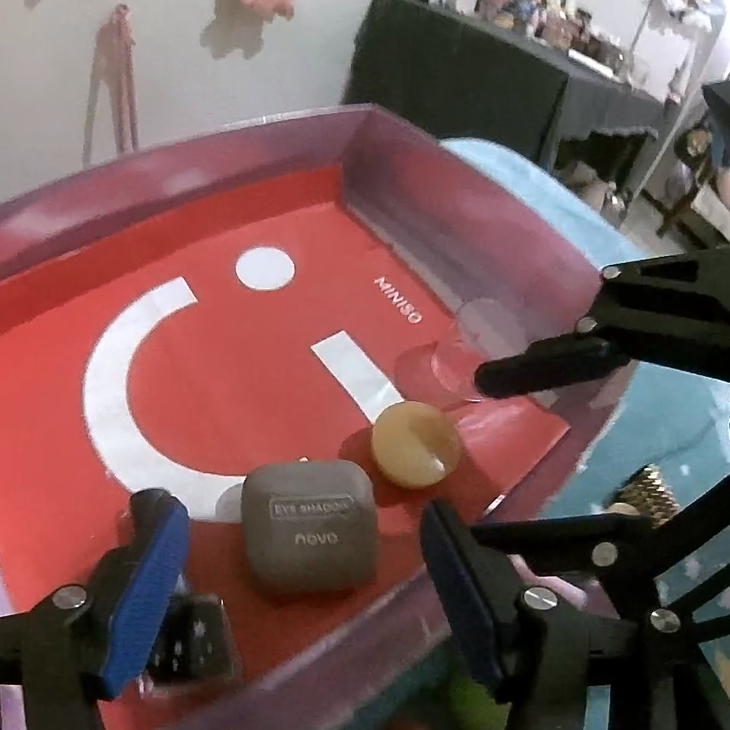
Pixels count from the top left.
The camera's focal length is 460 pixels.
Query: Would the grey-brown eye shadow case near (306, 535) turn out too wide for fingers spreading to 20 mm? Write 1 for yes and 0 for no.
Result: 1
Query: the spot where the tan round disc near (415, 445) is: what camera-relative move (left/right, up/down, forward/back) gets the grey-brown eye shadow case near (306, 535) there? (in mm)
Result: 44 mm to the right, 27 mm up, 29 mm forward
